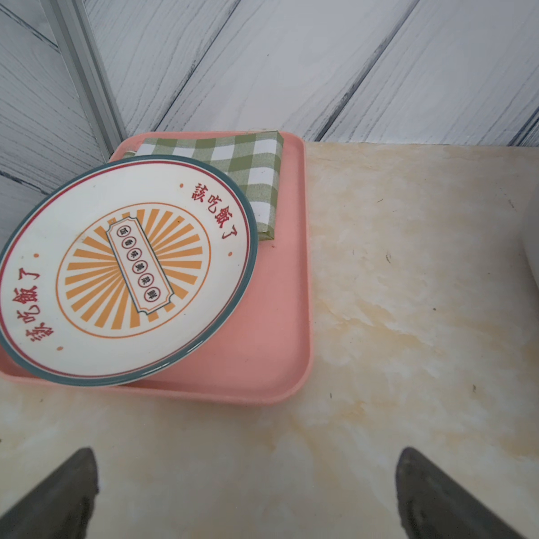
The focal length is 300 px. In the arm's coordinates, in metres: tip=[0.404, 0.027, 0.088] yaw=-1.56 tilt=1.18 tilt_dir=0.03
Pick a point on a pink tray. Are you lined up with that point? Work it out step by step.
Pink tray: at (251, 365)
Where the gripper would land, going straight down: (242, 496)
Offset right in the picture ≈ 0.008 m
Offset up in the picture ≈ 0.066 m
Picture right, in the arm's axes = (cos(yaw), sin(yaw)) = (cos(-1.56), sin(-1.56)) = (0.011, -1.000)
Picture up, in the arm's axes = (-sin(yaw), cos(yaw)) = (1.000, 0.011)
Move = offset right * picture right + offset up * picture up = 0.008 * (0.011, -1.000) + 0.066 * (1.000, 0.011) = (0.066, -0.007) m
Goal = tip + move = (0.404, 0.027) + (0.066, -0.007) = (0.470, 0.020) m
Length of the move = sqrt(0.066^2 + (-0.007)^2) = 0.066 m
Lined up (within 0.02 m)? 0.066 >= 0.02, so no
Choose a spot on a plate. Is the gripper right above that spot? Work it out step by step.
Plate: at (123, 274)
Where the gripper would land, going straight down: (242, 496)
Offset right in the picture ≈ -0.091 m
Offset up in the picture ≈ 0.136 m
Picture right, in the arm's axes = (cos(yaw), sin(yaw)) = (cos(-1.56), sin(-1.56)) = (0.011, -1.000)
Picture up, in the arm's axes = (-sin(yaw), cos(yaw)) = (1.000, 0.011)
Move = offset right * picture right + offset up * picture up = -0.091 * (0.011, -1.000) + 0.136 * (1.000, 0.011) = (0.135, 0.092) m
Goal = tip + move = (0.404, 0.027) + (0.135, 0.092) = (0.539, 0.119) m
Length of the move = sqrt(0.135^2 + 0.092^2) = 0.163 m
Lined up (within 0.02 m)? 0.163 >= 0.02, so no
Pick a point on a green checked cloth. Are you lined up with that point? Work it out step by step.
Green checked cloth: at (245, 156)
Where the gripper would land, going straight down: (242, 496)
Offset right in the picture ≈ 0.010 m
Offset up in the picture ≈ 0.278 m
Picture right, in the arm's axes = (cos(yaw), sin(yaw)) = (cos(-1.56), sin(-1.56)) = (0.011, -1.000)
Picture up, in the arm's axes = (-sin(yaw), cos(yaw)) = (1.000, 0.011)
Move = offset right * picture right + offset up * picture up = 0.010 * (0.011, -1.000) + 0.278 * (1.000, 0.011) = (0.278, -0.007) m
Goal = tip + move = (0.404, 0.027) + (0.278, -0.007) = (0.682, 0.020) m
Length of the move = sqrt(0.278^2 + (-0.007)^2) = 0.278 m
Lined up (within 0.02 m)? 0.278 >= 0.02, so no
